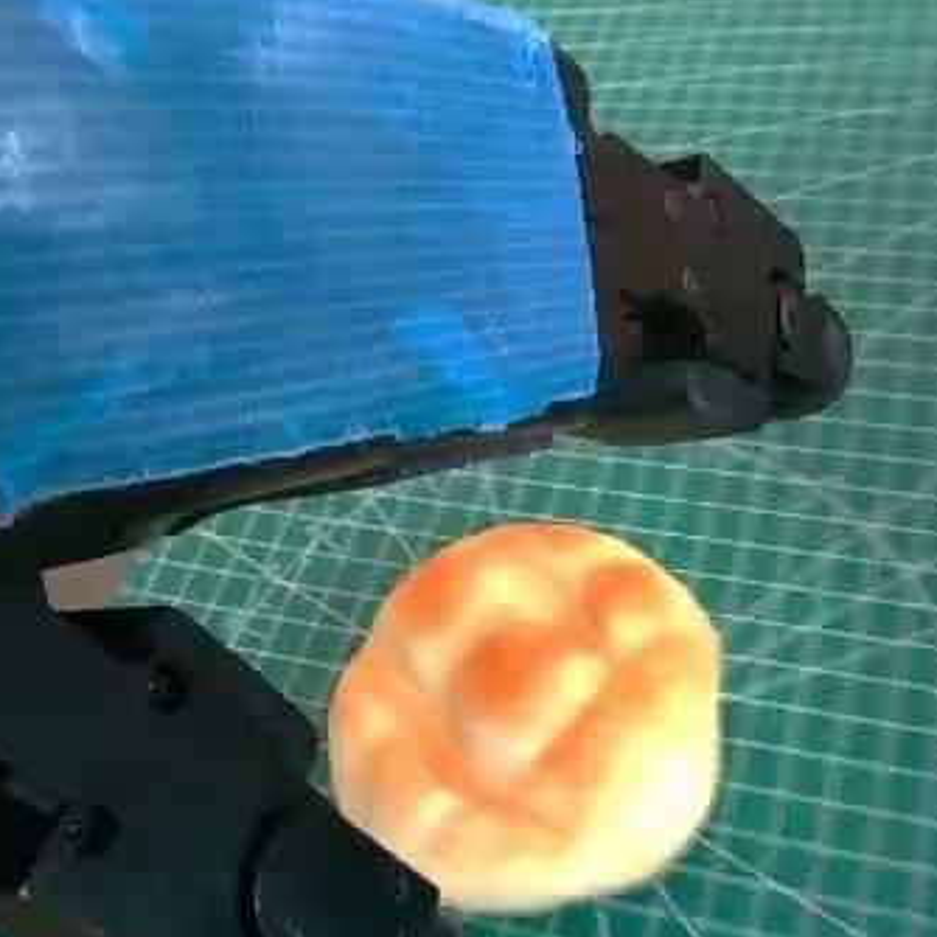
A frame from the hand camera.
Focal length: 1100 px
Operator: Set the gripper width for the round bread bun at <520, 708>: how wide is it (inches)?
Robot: The round bread bun at <520, 708>: about 2.9 inches.
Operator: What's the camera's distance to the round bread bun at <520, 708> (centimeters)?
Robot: I'd estimate 19.4 centimeters.
